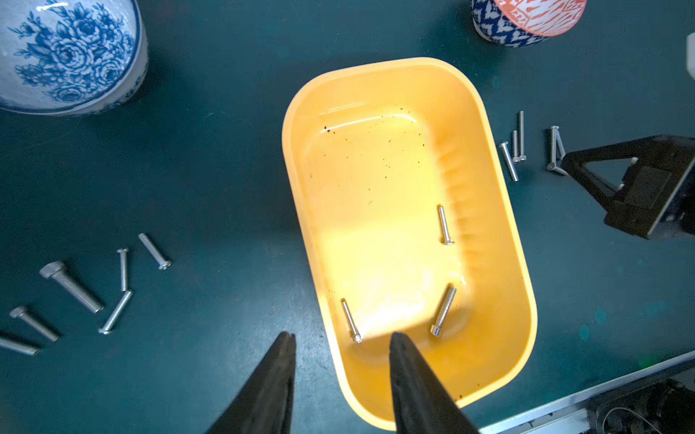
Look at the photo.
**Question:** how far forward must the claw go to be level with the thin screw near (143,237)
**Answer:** About 109 mm.

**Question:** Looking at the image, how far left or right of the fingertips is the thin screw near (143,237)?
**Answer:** 167 mm to the left.

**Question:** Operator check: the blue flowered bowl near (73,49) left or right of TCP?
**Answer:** Left.

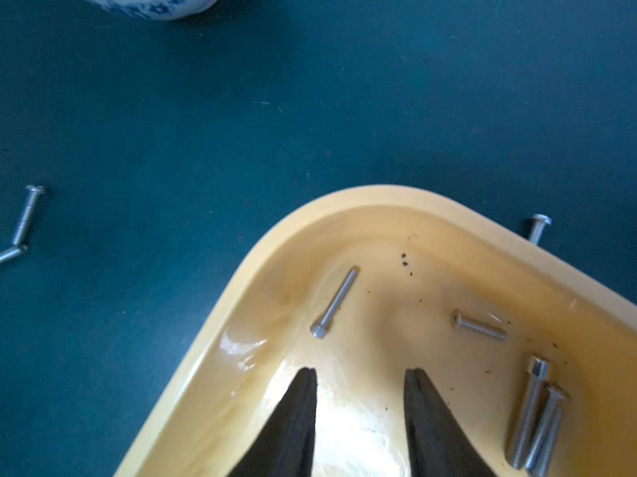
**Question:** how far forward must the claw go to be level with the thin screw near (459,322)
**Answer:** About 40 mm.

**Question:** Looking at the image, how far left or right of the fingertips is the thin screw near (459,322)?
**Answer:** 52 mm to the right.

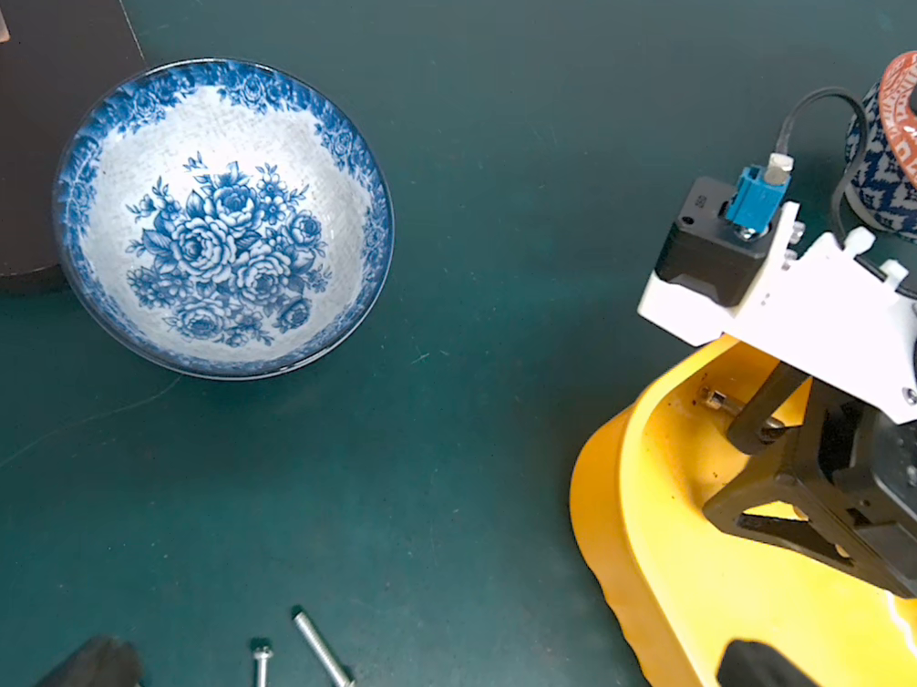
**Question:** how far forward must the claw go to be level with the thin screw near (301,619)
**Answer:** About 99 mm.

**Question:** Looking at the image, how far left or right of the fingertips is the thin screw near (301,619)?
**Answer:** 49 mm to the left.

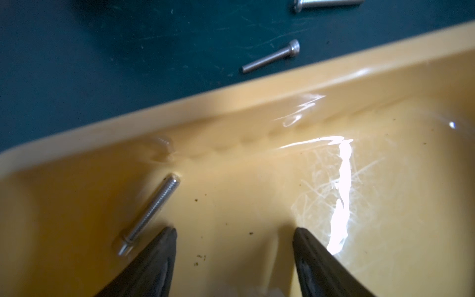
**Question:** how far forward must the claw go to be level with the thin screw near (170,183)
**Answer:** About 12 mm.

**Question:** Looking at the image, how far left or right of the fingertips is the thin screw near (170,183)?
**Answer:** 36 mm to the left.

